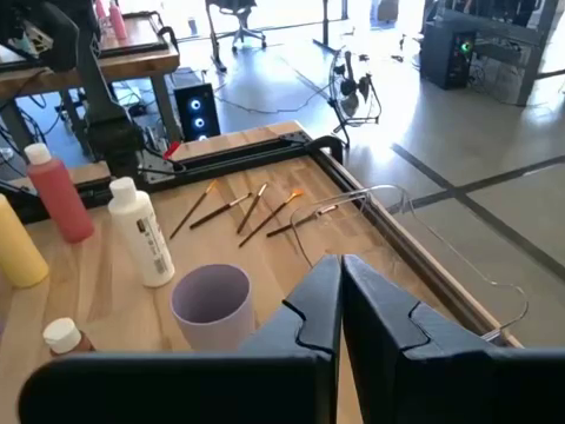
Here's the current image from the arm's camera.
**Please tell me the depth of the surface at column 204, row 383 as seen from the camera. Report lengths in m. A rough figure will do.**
0.04 m.

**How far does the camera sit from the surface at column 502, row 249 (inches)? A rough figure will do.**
67 in.

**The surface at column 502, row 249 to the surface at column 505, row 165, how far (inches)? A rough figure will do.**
31 in.

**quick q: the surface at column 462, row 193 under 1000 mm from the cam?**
No.

